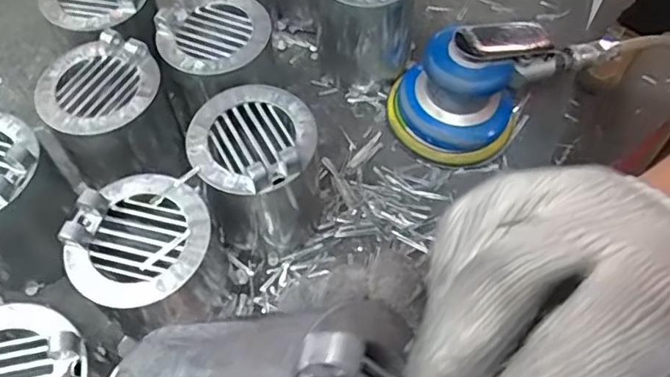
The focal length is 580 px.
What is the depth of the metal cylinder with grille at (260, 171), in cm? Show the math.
Edge pixels: (252, 84), (252, 253)
Real span ≈ 12.6 cm
Apparent span = 253 - 84 = 169 px
Distance from the camera = focal length × real span / apparent span = 580 × 12.6 / 169 = 43.2 cm
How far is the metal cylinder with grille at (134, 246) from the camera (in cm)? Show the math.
Edge pixels: (65, 274), (217, 236)
Real span ≈ 10.5 cm
Apparent span = √((217 - 65)² + (274 - 236)²) = 157 px
Distance from the camera = focal length × real span / apparent span = 580 × 10.5 / 157 = 38.8 cm
